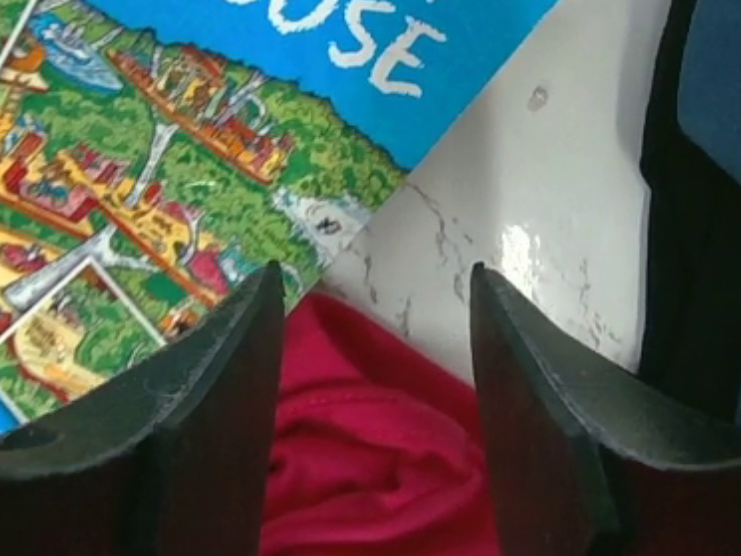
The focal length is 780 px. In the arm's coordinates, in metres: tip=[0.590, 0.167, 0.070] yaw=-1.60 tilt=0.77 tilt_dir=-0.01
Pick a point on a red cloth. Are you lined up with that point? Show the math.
Red cloth: pixel (377, 541)
Going straight down, the gripper lands at: (379, 243)
Gap right in the image ≈ 0.000 m
Gap up in the image ≈ -0.056 m
Image right, in the arm's axes = (cos(yaw), sin(yaw)) = (cos(-1.60), sin(-1.60)) = (-0.029, -1.000)
Image up, in the arm's axes = (-sin(yaw), cos(yaw)) = (1.000, -0.029)
Move = gap right × image right + gap up × image up = 0.000 × (-0.029, -1.000) + (-0.056) × (1.000, -0.029) = (-0.056, 0.002) m
Goal = tip + move = (0.590, 0.167) + (-0.056, 0.002) = (0.534, 0.169) m
Distance to move = √((-0.056)² + 0.002²) = 0.056 m
Lined up (within 0.02 m)? 0.056 ≥ 0.02, so no
